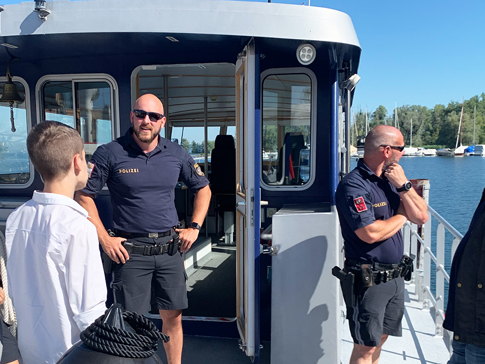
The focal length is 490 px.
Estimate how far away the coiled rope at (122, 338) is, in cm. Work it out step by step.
Endpoints: (92, 323), (166, 341)
True size ≈ 20.8 cm
Size in the image = √((166 - 92)² + (341 - 323)²) = 76 px
Depth = focal length · true size / size in the image = 490 · 20.8 / 76 = 134.1 cm
